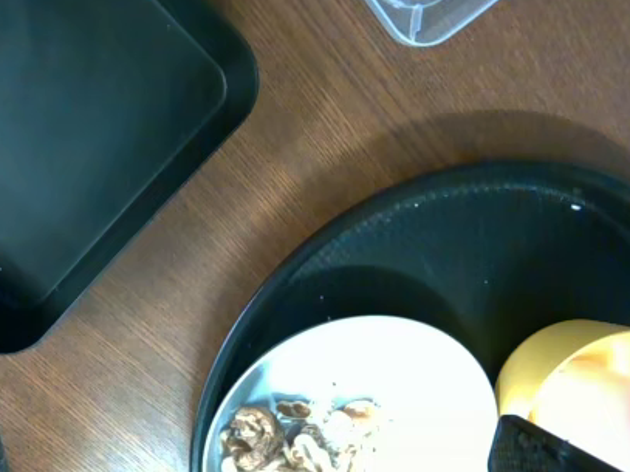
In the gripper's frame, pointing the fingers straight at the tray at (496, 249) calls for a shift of 5.8 inches to the right and 2.0 inches down.
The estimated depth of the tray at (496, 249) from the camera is 11.9 inches.
